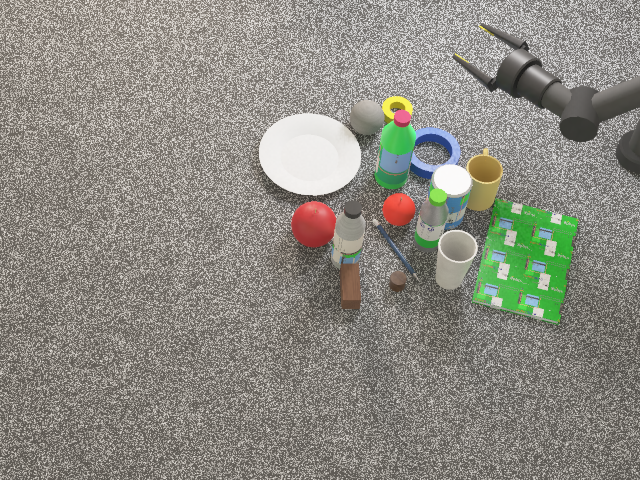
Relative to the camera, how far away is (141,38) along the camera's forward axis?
258.1 centimetres

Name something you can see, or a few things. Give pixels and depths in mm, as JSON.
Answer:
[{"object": "plate", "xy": [309, 154], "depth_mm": 2444}, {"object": "cup", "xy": [454, 258], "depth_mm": 2303}]

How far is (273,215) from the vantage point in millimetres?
2366

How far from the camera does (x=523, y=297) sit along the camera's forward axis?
90.26 inches

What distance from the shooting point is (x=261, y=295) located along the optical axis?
7.448 ft

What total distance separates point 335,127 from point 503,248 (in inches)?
15.86

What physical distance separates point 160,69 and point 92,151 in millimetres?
238

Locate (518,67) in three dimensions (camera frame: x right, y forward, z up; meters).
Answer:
(0.349, 2.263, 0.303)

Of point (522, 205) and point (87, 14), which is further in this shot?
point (87, 14)

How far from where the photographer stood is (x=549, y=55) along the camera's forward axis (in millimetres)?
2632

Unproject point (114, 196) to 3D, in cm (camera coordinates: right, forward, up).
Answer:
(-37.8, 236.5, 8.0)

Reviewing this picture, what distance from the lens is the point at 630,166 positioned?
246.6 cm

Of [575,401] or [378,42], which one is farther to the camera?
[378,42]

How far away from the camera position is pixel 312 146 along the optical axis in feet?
8.06

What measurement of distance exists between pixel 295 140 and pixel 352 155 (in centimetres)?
11.5

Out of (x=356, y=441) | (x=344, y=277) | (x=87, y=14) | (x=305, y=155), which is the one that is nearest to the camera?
(x=356, y=441)

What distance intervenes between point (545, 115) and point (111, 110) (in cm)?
85.0

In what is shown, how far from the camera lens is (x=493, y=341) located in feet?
7.39
